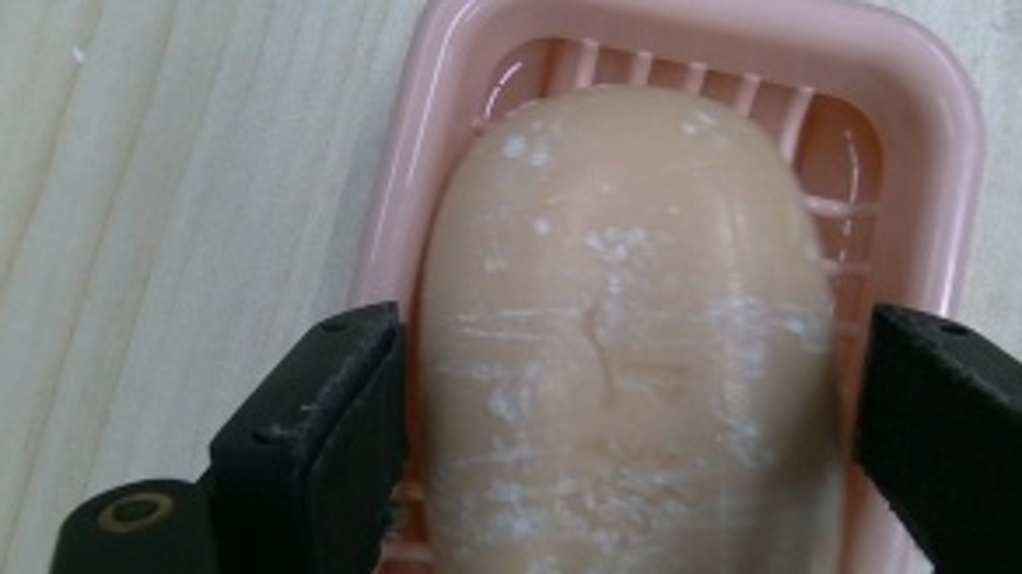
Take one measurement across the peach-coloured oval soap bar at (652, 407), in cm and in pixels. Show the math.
Physical span ≈ 4.5 cm
Opposite edges: (426, 417), (835, 400)
Span in pixels = √((835 - 426)² + (417 - 400)²) = 409 px
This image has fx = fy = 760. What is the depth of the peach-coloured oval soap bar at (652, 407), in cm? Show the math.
Distance from the camera = focal length · physical span / span in pixels = 760 · 4.5 / 409 = 8.4 cm
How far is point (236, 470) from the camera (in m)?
0.065
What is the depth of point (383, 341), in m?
0.085
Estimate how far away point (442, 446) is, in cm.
8.4
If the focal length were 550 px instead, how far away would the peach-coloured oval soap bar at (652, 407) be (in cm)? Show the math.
Distance from the camera = focal length · physical span / span in pixels = 550 · 4.5 / 409 = 6.1 cm
